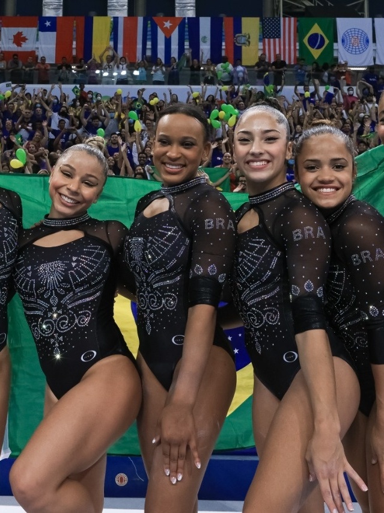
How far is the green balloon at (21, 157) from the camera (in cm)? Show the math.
Edges: (23, 148), (23, 165)
Physical size ~ 15.9 cm
Size in pixels = 165 - 148 = 17 px
Focal length ~ 610 px
Distance from the camera = focal length * physical size / size in pixels = 610 * 15.9 / 17 = 570.5 cm
